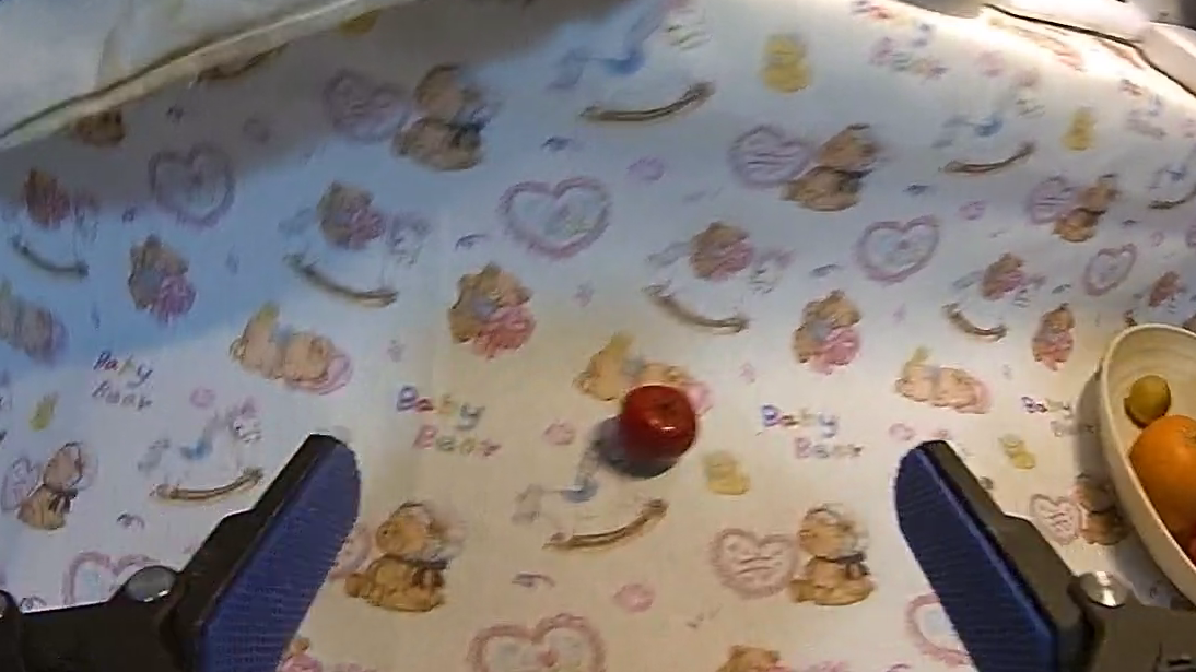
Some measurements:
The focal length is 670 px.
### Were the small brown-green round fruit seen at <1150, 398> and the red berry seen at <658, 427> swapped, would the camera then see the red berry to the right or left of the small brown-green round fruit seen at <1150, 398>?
right

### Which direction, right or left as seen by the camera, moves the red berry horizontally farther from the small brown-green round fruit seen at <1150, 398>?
left

